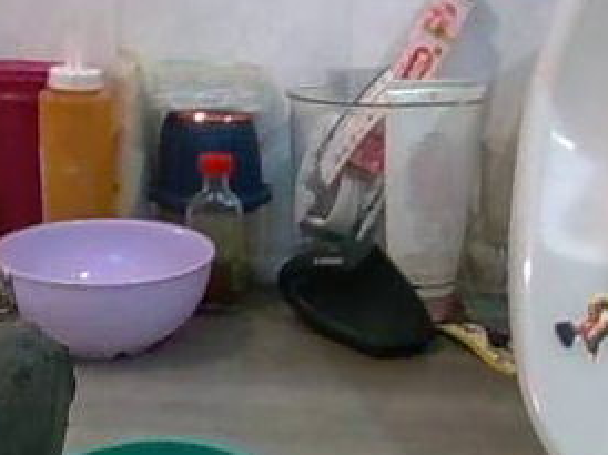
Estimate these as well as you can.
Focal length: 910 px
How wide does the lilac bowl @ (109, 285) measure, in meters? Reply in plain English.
0.111 m
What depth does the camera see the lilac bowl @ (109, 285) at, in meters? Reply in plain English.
The camera is 0.510 m from the lilac bowl @ (109, 285).
